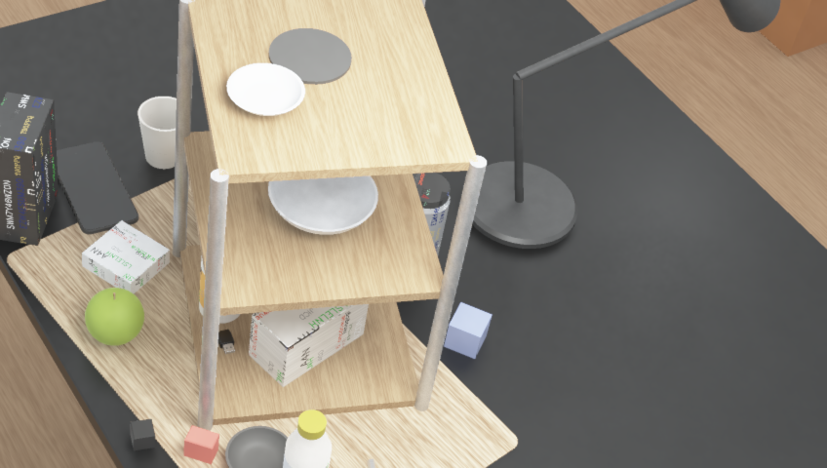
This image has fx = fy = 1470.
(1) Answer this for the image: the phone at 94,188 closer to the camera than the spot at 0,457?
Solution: Yes.
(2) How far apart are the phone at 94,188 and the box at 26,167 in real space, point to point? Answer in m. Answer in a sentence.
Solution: A string stretched from the phone at 94,188 to the box at 26,167 would measure 0.18 m.
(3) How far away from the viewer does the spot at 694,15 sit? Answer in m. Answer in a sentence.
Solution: Along the camera's viewing axis, the spot at 694,15 is 3.56 m out.
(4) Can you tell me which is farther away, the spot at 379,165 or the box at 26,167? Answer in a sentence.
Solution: Comparing the spot at 379,165 with the box at 26,167, the object at greater depth is the box at 26,167.
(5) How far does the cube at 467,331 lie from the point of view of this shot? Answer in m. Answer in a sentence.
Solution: In this image, the depth of the cube at 467,331 is roughly 1.81 m.
